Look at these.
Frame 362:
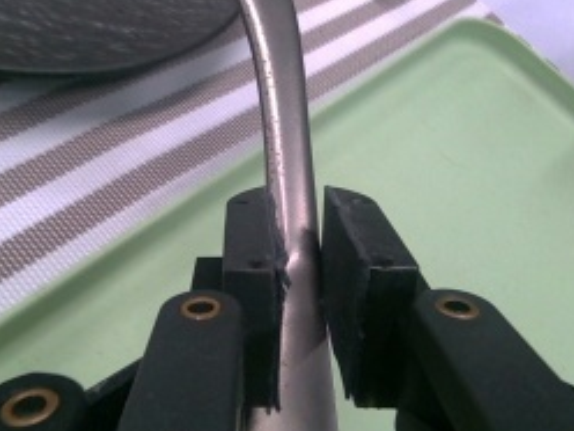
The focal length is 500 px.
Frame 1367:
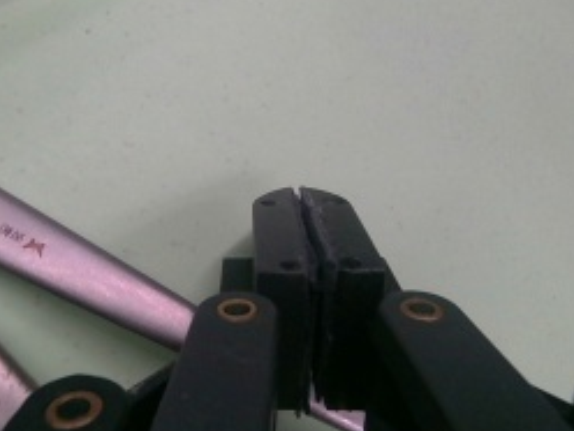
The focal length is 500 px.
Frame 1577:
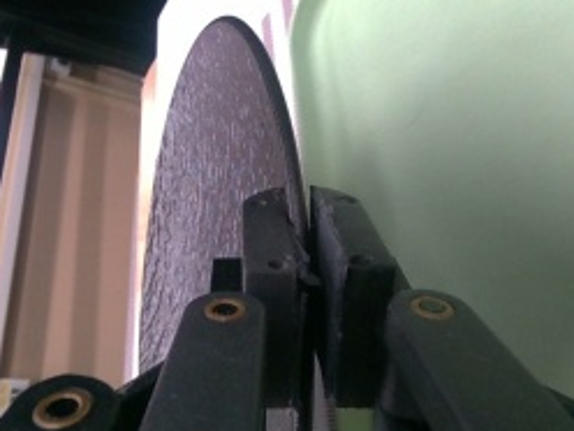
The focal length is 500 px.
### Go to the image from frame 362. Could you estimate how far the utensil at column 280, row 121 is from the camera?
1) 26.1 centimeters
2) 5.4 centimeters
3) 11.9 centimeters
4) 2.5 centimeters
3)

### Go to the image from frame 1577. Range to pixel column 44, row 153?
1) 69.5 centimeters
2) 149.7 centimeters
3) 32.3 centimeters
2)

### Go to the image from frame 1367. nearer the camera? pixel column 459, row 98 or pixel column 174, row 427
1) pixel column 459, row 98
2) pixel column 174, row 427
2)

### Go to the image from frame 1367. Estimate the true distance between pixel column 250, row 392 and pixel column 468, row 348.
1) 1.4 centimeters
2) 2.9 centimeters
2)

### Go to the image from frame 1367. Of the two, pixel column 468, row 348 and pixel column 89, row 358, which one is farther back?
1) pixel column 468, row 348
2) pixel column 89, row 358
2)

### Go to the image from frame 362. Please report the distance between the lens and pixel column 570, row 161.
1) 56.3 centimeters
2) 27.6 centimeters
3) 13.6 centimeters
2)

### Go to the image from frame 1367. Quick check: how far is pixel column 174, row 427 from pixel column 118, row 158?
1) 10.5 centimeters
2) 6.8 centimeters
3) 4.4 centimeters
2)

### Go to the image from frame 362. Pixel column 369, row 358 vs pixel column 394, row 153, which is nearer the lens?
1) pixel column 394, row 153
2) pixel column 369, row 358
2)

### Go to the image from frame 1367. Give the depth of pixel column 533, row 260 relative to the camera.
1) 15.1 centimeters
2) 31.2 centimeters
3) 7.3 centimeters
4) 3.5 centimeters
1)

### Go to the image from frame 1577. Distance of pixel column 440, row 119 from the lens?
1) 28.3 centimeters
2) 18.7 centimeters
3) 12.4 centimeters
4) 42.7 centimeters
2)

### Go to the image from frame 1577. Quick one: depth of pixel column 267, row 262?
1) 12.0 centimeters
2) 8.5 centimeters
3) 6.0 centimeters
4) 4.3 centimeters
2)

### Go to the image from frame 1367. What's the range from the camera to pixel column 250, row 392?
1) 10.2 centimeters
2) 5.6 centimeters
2)

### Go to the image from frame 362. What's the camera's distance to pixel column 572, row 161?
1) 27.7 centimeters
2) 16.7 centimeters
1)

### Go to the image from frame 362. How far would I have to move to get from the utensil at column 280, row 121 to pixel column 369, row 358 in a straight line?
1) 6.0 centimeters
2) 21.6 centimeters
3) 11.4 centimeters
1)

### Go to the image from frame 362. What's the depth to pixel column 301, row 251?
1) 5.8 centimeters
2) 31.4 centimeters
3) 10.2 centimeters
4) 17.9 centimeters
3)

